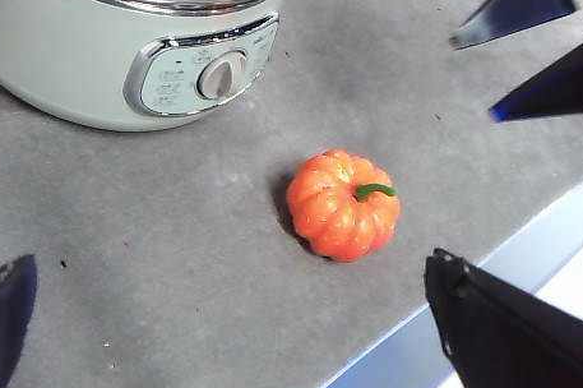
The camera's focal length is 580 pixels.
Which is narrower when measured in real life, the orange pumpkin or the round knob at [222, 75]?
the round knob
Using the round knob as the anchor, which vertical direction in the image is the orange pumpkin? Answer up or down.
down
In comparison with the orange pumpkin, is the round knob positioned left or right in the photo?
left
